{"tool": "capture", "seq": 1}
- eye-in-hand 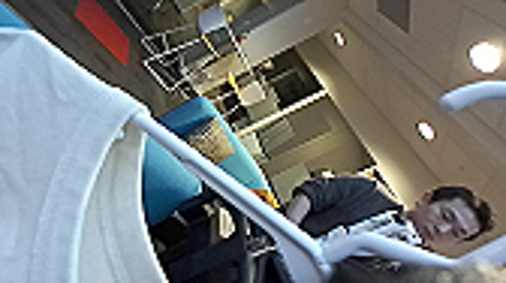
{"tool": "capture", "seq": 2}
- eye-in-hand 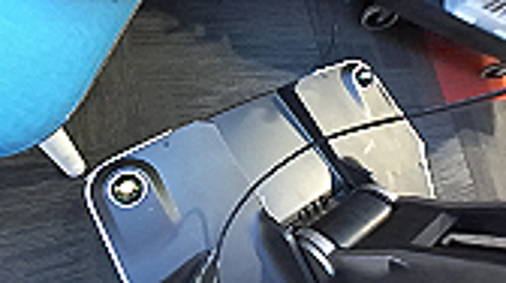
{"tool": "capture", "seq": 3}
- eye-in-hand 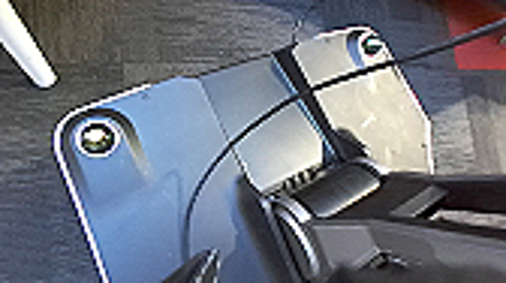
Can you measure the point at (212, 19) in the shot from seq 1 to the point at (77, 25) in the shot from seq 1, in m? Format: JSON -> {"result_m": 1.32}
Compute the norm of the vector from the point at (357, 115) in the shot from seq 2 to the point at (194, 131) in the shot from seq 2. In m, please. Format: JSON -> {"result_m": 0.36}
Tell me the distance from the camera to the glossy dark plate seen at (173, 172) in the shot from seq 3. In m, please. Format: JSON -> {"result_m": 0.40}
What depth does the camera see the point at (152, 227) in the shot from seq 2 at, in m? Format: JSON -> {"result_m": 0.39}
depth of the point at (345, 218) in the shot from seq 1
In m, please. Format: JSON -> {"result_m": 0.98}
